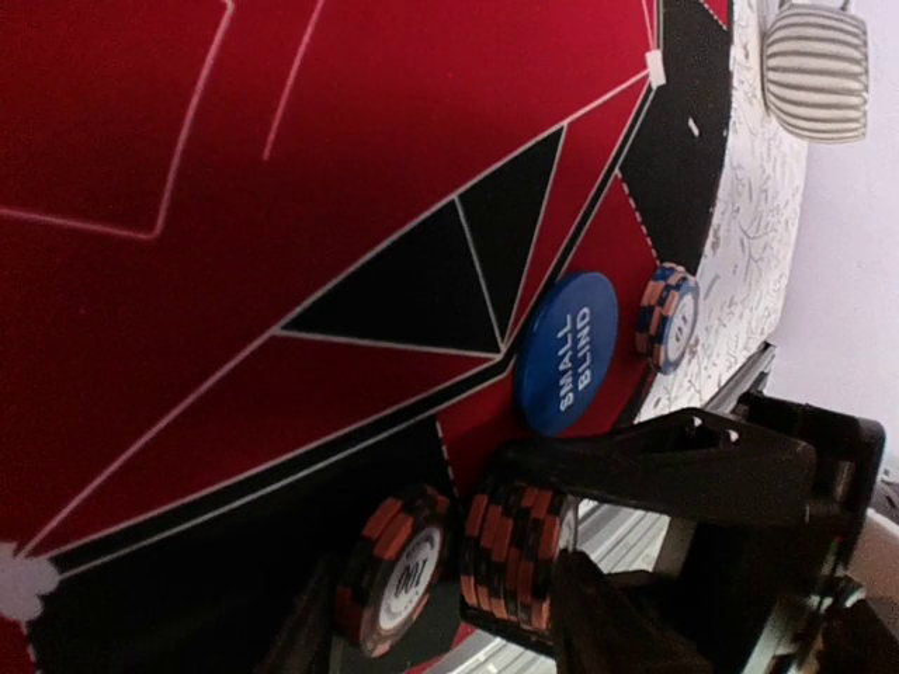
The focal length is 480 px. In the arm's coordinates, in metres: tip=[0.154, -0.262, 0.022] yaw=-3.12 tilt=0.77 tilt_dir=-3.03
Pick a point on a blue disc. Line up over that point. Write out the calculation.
Blue disc: at (566, 351)
Going straight down, the gripper lands at: (430, 560)
Error right in the image ≈ 0.058 m
Error up in the image ≈ 0.030 m
Image right, in the arm's axes = (cos(yaw), sin(yaw)) = (cos(-3.12), sin(-3.12)) = (-1.000, -0.022)
Image up, in the arm's axes = (-sin(yaw), cos(yaw)) = (0.022, -1.000)
Move = error right · image right + error up · image up = 0.058 · (-1.000, -0.022) + 0.030 · (0.022, -1.000) = (-0.057, -0.031) m
Target = tip + move = (0.154, -0.262) + (-0.057, -0.031) = (0.097, -0.293) m
Distance to move = √((-0.057)² + (-0.031)²) = 0.065 m
Lined up to begin with (within 0.02 m)? 0.065 ≥ 0.02, so no
